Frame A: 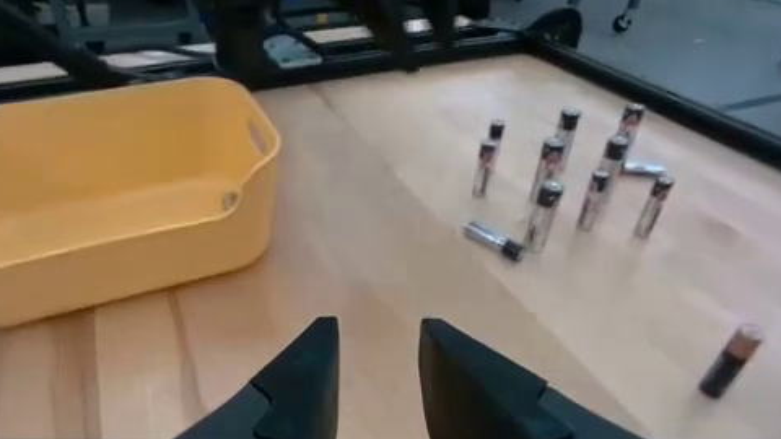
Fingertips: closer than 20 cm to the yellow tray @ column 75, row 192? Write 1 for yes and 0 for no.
0
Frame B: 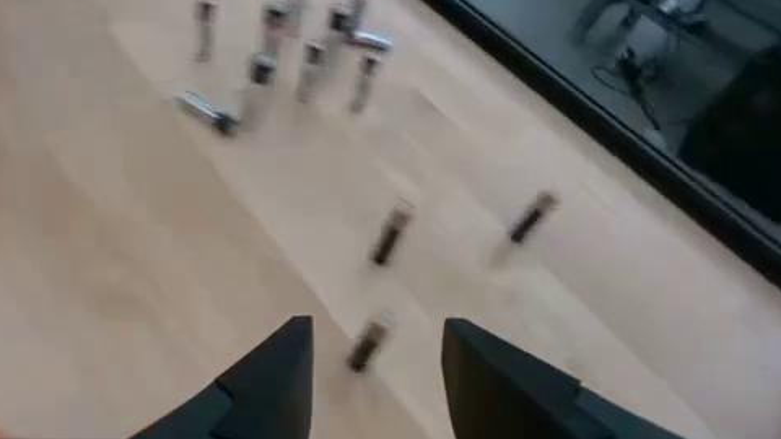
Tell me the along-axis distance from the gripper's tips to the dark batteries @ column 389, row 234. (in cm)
16.5
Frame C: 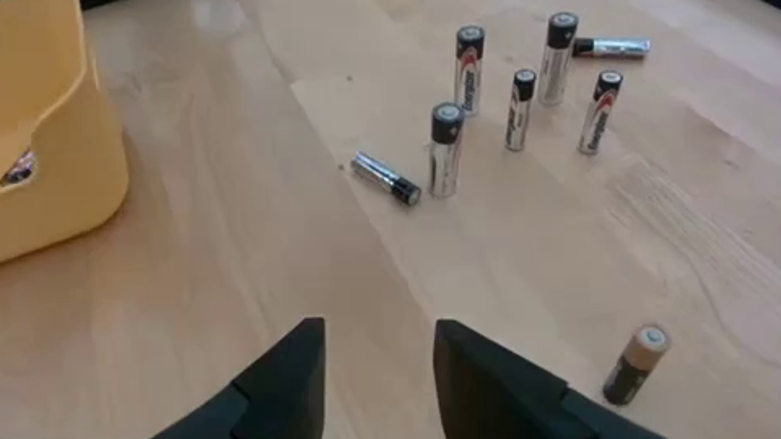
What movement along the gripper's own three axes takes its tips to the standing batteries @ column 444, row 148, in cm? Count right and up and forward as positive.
(4.0, 1.1, 14.4)
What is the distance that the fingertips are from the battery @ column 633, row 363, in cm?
10.7
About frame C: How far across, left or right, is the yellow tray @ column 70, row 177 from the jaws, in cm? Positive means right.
-13.5
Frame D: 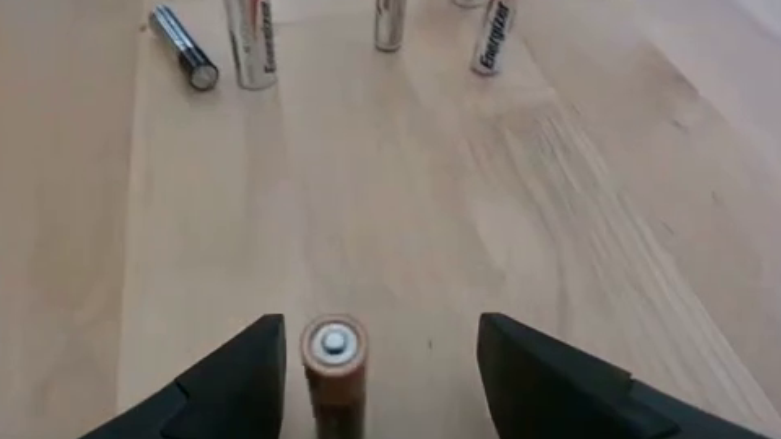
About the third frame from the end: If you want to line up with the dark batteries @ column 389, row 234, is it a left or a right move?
right
